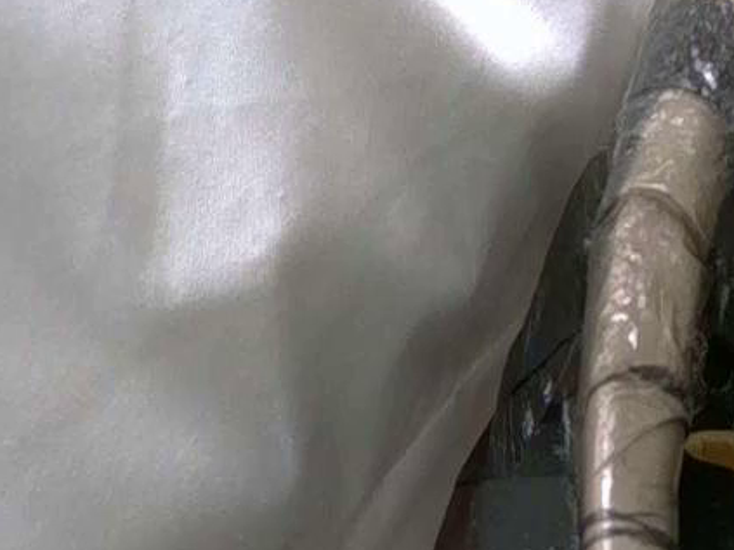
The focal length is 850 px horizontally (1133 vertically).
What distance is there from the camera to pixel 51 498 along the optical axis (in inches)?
9.14

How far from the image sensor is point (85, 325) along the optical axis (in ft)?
0.745

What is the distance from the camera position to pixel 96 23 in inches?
8.39

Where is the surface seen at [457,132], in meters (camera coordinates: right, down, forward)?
(0.032, -0.036, 0.291)

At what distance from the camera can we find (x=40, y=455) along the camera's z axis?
228 mm

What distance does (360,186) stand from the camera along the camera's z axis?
278 millimetres

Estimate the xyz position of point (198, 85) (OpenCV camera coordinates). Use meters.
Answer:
(-0.042, -0.036, 0.234)

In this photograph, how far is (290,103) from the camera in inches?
10.07

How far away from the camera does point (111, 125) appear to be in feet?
0.719

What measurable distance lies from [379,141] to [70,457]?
0.114 metres

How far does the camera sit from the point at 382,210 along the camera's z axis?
0.285m

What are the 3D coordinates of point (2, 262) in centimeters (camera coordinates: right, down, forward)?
(-8.0, -0.1, 20.7)

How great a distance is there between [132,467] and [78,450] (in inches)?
0.68

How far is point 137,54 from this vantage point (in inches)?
8.70
